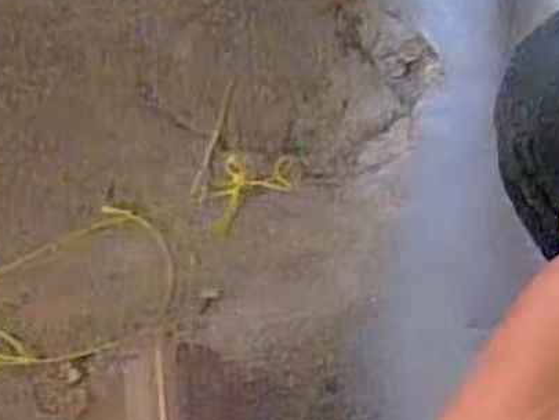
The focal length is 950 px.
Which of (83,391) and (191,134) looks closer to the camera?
(83,391)

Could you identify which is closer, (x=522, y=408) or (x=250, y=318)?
(x=522, y=408)

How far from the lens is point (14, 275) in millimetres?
760

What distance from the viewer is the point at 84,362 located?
722mm

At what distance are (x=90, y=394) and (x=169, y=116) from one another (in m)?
0.25

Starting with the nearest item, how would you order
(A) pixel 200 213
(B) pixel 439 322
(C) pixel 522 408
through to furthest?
1. (C) pixel 522 408
2. (B) pixel 439 322
3. (A) pixel 200 213

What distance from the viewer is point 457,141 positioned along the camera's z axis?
78.6 centimetres

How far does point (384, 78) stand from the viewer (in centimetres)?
83.0

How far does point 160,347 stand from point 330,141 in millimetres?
225

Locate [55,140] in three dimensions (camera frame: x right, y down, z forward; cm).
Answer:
(-18.7, -5.8, 83.8)

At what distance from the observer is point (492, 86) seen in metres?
0.82

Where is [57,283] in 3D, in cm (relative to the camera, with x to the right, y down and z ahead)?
(-16.9, 5.8, 75.4)

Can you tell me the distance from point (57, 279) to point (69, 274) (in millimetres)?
10

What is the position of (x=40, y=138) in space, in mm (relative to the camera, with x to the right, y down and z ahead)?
(-200, -59, 842)

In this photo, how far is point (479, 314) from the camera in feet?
2.28

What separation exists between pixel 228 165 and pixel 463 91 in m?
0.21

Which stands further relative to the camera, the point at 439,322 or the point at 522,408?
the point at 439,322

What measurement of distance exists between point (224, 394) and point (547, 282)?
0.36 metres

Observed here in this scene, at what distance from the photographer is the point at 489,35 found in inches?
33.04

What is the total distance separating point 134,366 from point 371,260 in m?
0.20

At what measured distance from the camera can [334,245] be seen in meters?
0.75

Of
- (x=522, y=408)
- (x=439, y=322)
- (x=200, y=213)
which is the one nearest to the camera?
(x=522, y=408)

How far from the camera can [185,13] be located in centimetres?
90.2
